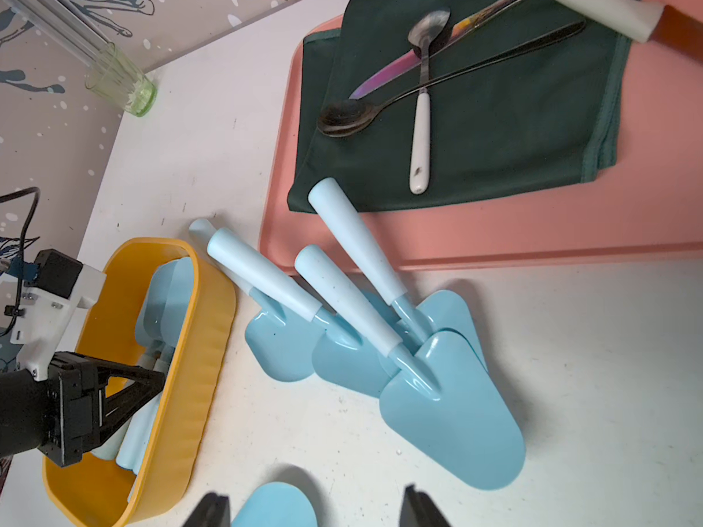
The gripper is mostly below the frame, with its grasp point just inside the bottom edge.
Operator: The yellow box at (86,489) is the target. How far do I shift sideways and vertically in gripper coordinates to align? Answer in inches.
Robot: 8.6 inches left, 9.5 inches down
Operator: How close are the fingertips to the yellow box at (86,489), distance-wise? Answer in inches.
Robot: 14.8 inches
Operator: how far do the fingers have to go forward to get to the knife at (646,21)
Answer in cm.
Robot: 22.7 centimetres
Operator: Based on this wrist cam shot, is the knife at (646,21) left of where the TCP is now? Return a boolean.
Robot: False
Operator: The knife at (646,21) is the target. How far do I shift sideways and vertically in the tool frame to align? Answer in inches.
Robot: 8.2 inches right, 4.7 inches up
